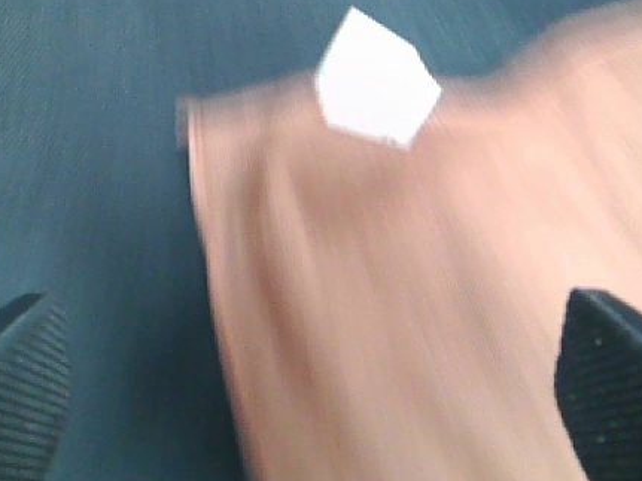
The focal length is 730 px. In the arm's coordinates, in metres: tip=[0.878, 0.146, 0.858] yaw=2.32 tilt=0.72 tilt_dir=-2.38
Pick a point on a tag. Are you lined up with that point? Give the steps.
Tag: at (376, 81)
Spot straight below the gripper: (308, 381)
Gap right in the image ~ 0.024 m
Gap up in the image ~ 0.105 m
Image right, in the arm's axes = (cos(yaw), sin(yaw)) = (cos(2.32), sin(2.32)) = (-0.681, 0.732)
Image up, in the arm's axes = (-sin(yaw), cos(yaw)) = (-0.732, -0.681)
Move = gap right * image right + gap up * image up = 0.024 * (-0.681, 0.732) + 0.105 * (-0.732, -0.681) = (-0.093, -0.054) m
Target = tip + move = (0.878, 0.146) + (-0.093, -0.054) = (0.785, 0.092) m
Length of the move = sqrt((-0.093)**2 + (-0.054)**2) = 0.108 m
Lined up (within 0.02 m)? 0.108 >= 0.02, so no
